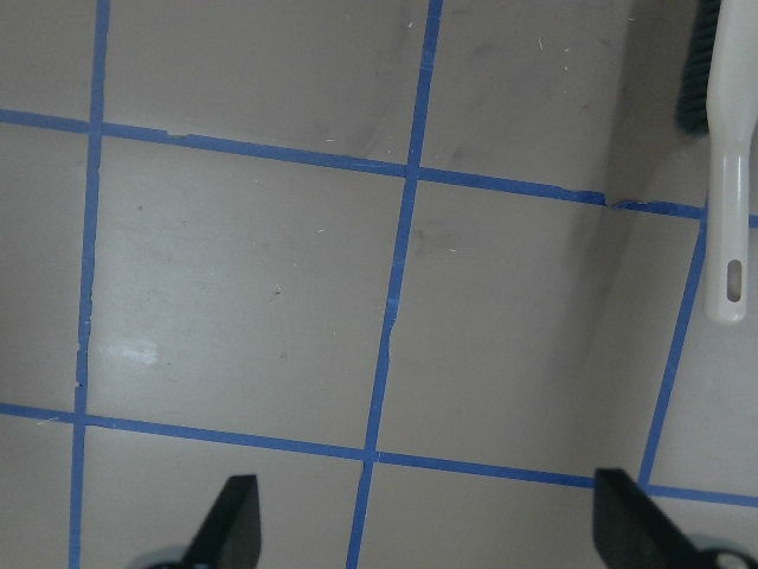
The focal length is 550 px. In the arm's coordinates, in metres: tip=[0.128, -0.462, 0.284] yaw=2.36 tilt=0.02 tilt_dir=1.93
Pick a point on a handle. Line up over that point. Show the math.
Handle: at (730, 157)
Where the gripper would land: (392, 317)
Offset right in the image: about 0.225 m
Offset up in the image: about 0.114 m
Image right, in the arm's axes = (cos(yaw), sin(yaw)) = (cos(2.36), sin(2.36)) = (-0.710, 0.704)
Image up, in the arm's axes = (-sin(yaw), cos(yaw)) = (-0.704, -0.710)
Move = offset right * image right + offset up * image up = 0.225 * (-0.710, 0.704) + 0.114 * (-0.704, -0.710) = (-0.240, 0.077) m
Goal = tip + move = (0.128, -0.462) + (-0.240, 0.077) = (-0.112, -0.385) m
Distance to move = sqrt((-0.240)^2 + 0.077^2) = 0.252 m
Lined up before moving (within 0.02 m)? 0.252 >= 0.02, so no
